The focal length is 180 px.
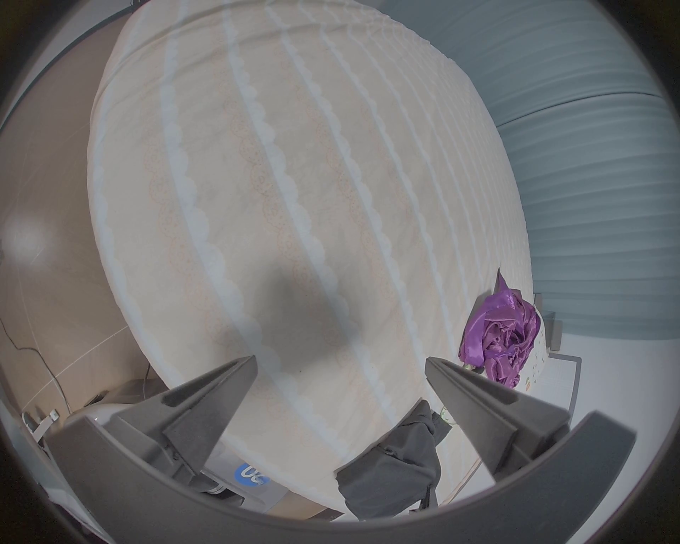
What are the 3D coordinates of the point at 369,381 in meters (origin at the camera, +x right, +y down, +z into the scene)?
(0.033, 0.120, 0.182)

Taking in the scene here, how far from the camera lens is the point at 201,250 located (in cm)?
11.2

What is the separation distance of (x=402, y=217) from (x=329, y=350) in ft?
0.55

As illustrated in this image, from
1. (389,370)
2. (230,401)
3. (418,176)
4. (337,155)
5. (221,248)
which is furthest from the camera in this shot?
(418,176)

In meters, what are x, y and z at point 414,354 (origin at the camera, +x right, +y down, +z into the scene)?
(0.098, 0.108, 0.218)

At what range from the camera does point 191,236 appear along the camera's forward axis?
108 mm

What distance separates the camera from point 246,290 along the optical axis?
0.13 metres

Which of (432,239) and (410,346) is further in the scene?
(432,239)

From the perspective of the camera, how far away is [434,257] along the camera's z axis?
23.7 centimetres

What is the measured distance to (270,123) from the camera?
13.3 cm

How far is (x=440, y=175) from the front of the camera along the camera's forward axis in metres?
0.26

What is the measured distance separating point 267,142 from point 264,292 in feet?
0.42

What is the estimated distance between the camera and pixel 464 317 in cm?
28.7

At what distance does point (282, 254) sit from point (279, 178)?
6.4 centimetres

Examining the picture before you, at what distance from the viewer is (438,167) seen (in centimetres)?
25.4

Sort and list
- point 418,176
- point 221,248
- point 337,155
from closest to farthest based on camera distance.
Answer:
1. point 221,248
2. point 337,155
3. point 418,176

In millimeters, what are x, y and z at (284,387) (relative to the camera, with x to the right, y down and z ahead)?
(-46, 98, 138)

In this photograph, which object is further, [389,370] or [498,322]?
[498,322]

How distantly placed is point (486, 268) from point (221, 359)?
0.48m

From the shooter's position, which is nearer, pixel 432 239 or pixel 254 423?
pixel 254 423

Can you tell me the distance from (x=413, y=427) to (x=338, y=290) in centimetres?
23.1

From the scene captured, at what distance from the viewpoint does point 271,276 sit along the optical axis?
0.449ft

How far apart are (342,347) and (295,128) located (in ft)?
0.70
